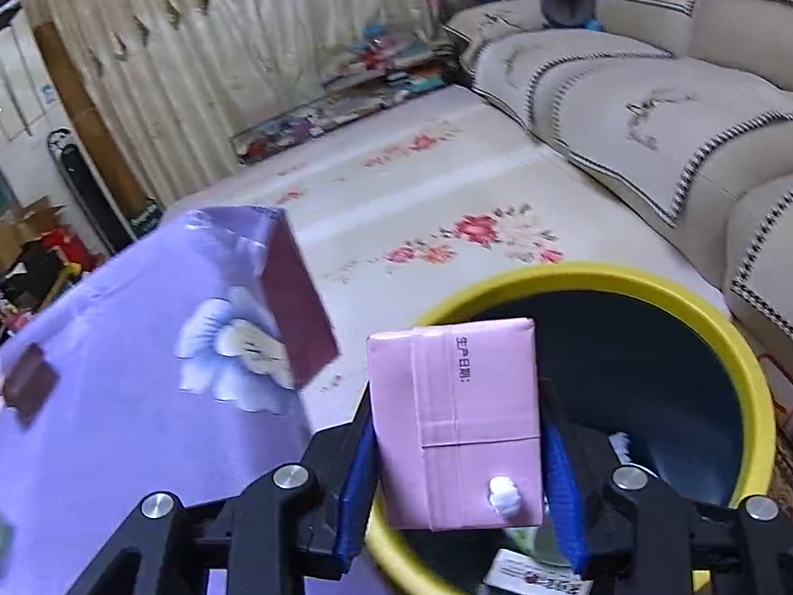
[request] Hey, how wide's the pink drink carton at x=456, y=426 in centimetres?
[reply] 3.7 centimetres
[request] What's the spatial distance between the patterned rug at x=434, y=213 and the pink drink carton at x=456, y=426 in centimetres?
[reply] 125.4 centimetres
